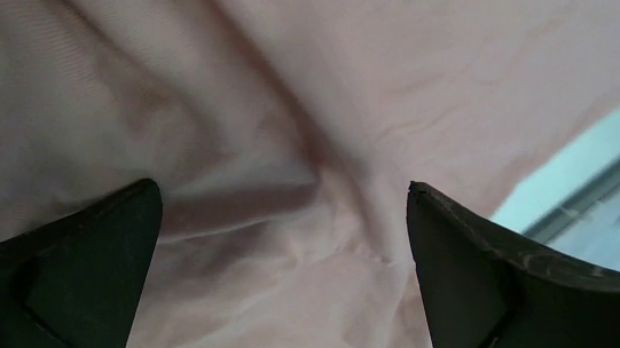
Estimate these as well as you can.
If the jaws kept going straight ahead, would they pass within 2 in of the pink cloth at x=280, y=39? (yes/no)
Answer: Yes
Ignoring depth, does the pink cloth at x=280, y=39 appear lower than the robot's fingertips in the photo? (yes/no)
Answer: No
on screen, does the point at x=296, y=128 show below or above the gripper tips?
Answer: Above
